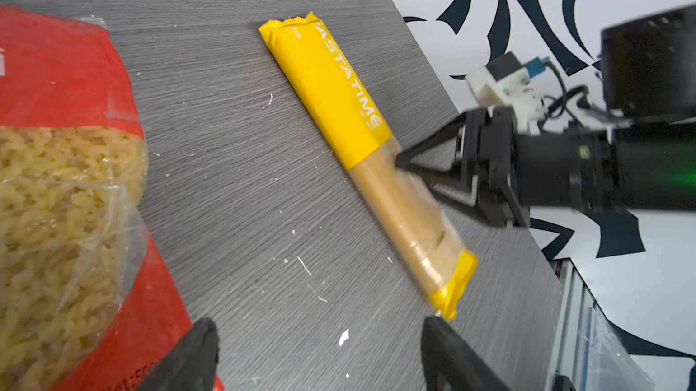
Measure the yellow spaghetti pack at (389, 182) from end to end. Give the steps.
Physical span ≈ 29.3 cm
Opposite edges: (284, 20), (462, 294)
Span in pixels = sqrt((462 - 284)^2 + (294 - 20)^2) = 327 px
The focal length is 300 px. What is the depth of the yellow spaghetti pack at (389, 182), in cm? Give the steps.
Distance from the camera = focal length * physical span / span in pixels = 300 * 29.3 / 327 = 26.9 cm
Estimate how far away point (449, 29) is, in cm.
53.6
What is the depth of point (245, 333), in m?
0.19
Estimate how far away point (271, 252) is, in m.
0.22
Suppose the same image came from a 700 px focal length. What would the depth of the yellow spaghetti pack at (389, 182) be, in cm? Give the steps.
Distance from the camera = focal length * physical span / span in pixels = 700 * 29.3 / 327 = 62.7 cm
